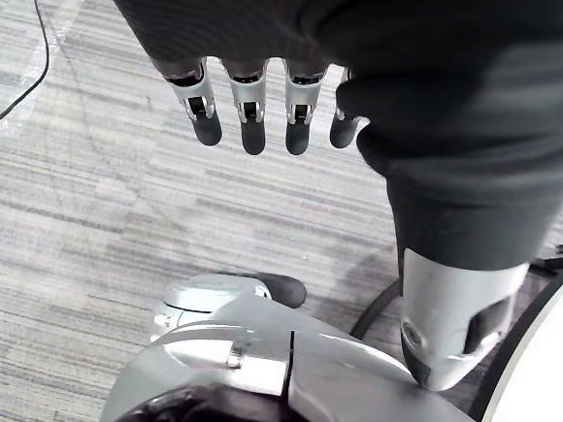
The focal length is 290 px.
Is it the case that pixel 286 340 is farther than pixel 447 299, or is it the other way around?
pixel 286 340

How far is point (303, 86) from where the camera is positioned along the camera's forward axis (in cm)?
15.1

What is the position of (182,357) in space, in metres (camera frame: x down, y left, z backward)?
(0.051, 0.034, -0.101)

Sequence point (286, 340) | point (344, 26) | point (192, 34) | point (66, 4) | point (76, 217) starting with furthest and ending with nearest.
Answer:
1. point (66, 4)
2. point (76, 217)
3. point (286, 340)
4. point (192, 34)
5. point (344, 26)

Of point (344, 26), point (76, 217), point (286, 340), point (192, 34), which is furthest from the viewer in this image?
point (76, 217)

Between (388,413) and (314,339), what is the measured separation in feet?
0.136

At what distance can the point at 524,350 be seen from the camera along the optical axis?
8.97 inches

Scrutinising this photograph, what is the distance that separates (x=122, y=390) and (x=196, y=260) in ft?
1.571

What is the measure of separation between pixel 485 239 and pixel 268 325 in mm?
101

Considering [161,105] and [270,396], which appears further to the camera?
[161,105]

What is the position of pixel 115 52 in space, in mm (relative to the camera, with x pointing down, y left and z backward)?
(-354, 373, -678)

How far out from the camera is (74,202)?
580mm

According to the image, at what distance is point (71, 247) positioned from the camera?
55.7cm

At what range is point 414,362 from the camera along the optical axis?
9.0 cm

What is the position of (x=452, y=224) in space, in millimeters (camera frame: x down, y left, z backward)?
(3, -36, -61)

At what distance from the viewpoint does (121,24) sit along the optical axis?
699 millimetres

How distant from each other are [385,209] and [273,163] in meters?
0.255

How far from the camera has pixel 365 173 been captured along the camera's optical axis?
24.94 inches

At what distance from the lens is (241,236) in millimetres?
580

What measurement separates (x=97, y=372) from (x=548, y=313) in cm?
63.1

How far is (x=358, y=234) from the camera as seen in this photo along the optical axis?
1.946 feet

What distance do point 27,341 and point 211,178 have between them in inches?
17.14

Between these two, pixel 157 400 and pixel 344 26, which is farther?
pixel 157 400
